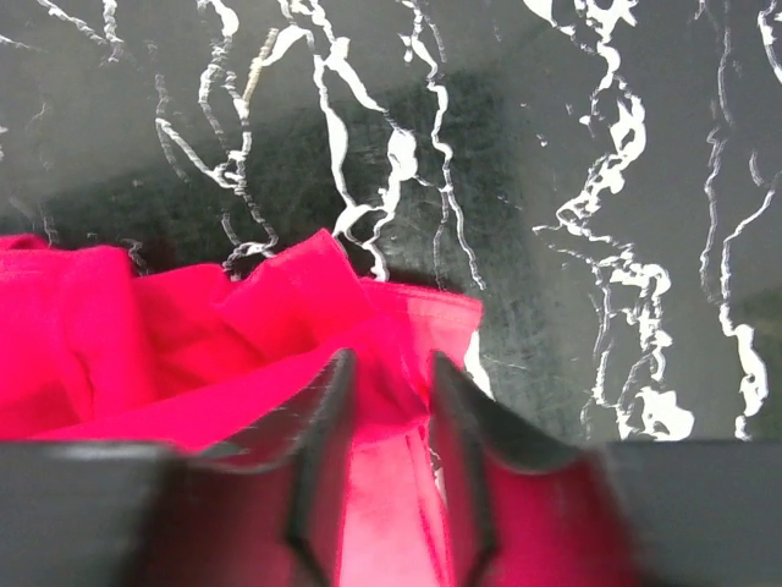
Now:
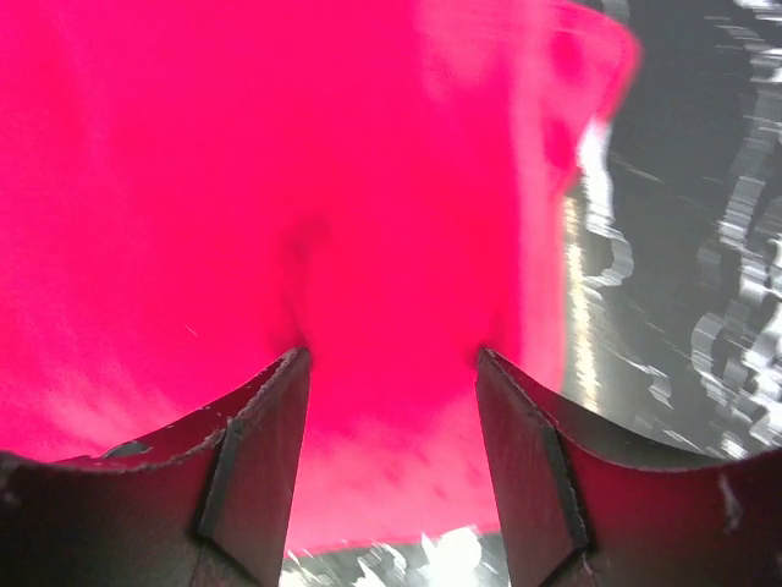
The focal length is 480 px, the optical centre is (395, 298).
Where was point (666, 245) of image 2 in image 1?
[551, 414]
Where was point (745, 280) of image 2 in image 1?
[623, 428]
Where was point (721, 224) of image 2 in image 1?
[593, 390]
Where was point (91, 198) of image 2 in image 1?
hidden
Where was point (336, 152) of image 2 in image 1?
hidden
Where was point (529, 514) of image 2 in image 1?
on the gripper
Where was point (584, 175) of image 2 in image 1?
[473, 377]
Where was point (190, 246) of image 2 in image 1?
hidden
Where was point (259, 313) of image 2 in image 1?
hidden
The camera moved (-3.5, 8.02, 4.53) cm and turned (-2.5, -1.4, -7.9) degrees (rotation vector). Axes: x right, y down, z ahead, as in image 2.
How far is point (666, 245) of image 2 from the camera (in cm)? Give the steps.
In image 1: (551, 414)
Lens distortion: small
Without the rotation = (551, 414) rotated by (2.5, 1.4, 7.9) degrees = (546, 414)
Shift in y = 414 - 245 = 169 px
Pixels from centre = 414 - 298 = 116 px
Depth = (focal length * move down - pixels from centre * move ahead) / shift = (480 * 8.02 - 116 * 4.53) / 169 = (3849.6 - 525.48) / 169 = 3324.12 / 169 = 19.7 cm
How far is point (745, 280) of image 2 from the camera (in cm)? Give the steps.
In image 1: (623, 428)
Lens distortion: small
Without the rotation = (623, 428) rotated by (2.5, 1.4, 7.9) degrees = (616, 438)
Shift in y = 438 - 280 = 158 px
Pixels from centre = 438 - 298 = 140 px
Depth = (focal length * move down - pixels from centre * move ahead) / shift = (480 * 8.02 - 140 * 4.53) / 158 = (3849.6 - 634.2) / 158 = 3215.4 / 158 = 20.4 cm
